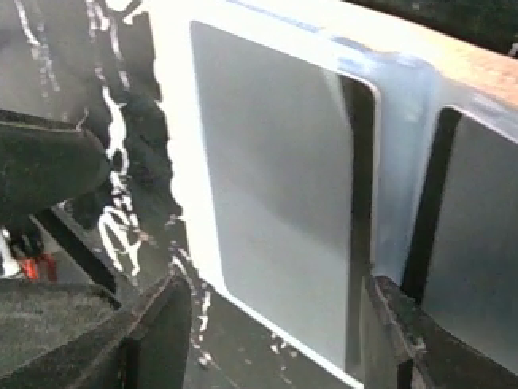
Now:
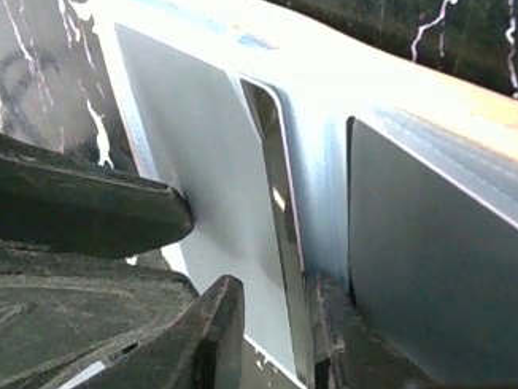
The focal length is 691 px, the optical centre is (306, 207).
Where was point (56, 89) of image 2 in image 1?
[64, 75]
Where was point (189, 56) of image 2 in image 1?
[265, 55]
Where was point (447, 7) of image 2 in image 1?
out of view
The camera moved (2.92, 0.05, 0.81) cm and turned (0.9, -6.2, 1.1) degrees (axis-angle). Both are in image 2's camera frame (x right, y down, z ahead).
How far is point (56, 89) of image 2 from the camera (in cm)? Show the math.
In image 1: (64, 75)
Lens distortion: small
Corrected for the turn = (64, 75) rotated by (-0.9, 6.2, -1.1) degrees = (143, 94)
Disparity in x = 143 - 56 = 87 px
Pixels from centre = 143 - 306 = -163 px
Depth = (focal length * move right - pixels from centre * move ahead) / disparity = (691 * 2.92 - (-163) * 0.81) / 87 = (2017.72 - (-132.03)) / 87 = 2149.75 / 87 = 24.7 cm
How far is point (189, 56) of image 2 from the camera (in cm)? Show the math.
In image 1: (265, 55)
Lens distortion: small
Corrected for the turn = (265, 55) rotated by (-0.9, 6.2, -1.1) degrees = (337, 67)
Disparity in x = 337 - 189 = 148 px
Pixels from centre = 337 - 306 = 31 px
Depth = (focal length * move right - pixels from centre * move ahead) / disparity = (691 * 2.92 - 31 * 0.81) / 148 = (2017.72 - 25.11) / 148 = 1992.61 / 148 = 13.5 cm
